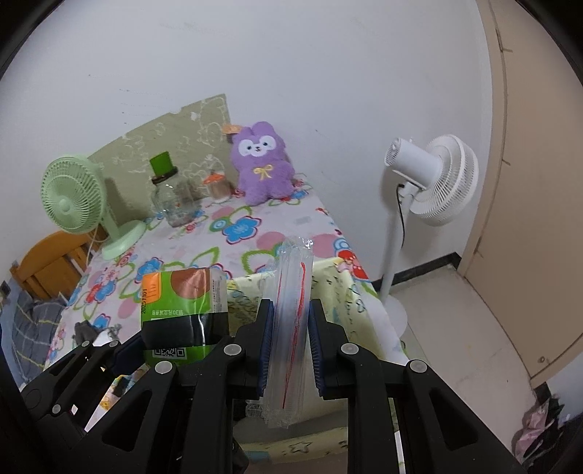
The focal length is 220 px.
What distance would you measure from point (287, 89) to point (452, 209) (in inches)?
20.94

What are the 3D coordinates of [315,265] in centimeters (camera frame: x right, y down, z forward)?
(2.3, 1.4, 20.0)

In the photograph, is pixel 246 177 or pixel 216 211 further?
pixel 216 211

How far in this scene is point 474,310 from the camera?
86.9cm

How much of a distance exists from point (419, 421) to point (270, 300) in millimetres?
90

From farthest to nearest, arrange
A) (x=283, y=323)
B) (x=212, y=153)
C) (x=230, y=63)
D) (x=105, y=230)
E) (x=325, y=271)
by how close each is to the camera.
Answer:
(x=105, y=230) > (x=212, y=153) > (x=230, y=63) > (x=325, y=271) > (x=283, y=323)

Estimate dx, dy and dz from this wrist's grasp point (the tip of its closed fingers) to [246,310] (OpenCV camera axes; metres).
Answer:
(-0.044, 0.024, 0.087)

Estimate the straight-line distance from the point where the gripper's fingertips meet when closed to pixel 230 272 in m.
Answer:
0.247

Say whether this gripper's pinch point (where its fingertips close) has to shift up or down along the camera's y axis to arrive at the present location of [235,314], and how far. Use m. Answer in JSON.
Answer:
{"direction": "down", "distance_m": 0.028}

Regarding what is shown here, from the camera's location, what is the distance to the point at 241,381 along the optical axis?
66 mm

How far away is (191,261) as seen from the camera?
0.398 meters

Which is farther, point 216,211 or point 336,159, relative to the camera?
point 336,159

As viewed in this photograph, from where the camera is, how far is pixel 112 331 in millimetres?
285

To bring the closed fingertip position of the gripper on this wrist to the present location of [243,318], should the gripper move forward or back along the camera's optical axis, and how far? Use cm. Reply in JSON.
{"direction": "forward", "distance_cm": 9.2}

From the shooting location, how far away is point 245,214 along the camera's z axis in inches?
19.46

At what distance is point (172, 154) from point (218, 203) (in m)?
0.209

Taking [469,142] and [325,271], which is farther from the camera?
[469,142]

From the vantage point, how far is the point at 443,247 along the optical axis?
102.5 centimetres

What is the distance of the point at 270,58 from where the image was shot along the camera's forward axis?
0.424 m

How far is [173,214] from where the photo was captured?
0.495 meters

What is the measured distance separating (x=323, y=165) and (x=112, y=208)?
70.8cm

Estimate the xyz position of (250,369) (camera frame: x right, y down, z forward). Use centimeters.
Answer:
(-1.4, 4.2, 7.1)

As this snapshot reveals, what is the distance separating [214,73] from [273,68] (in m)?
0.154

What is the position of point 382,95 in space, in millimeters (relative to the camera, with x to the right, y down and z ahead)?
(281, -470, 521)

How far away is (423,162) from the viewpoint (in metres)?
0.488

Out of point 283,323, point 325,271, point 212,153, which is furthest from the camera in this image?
point 212,153

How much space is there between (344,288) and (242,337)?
0.115 metres
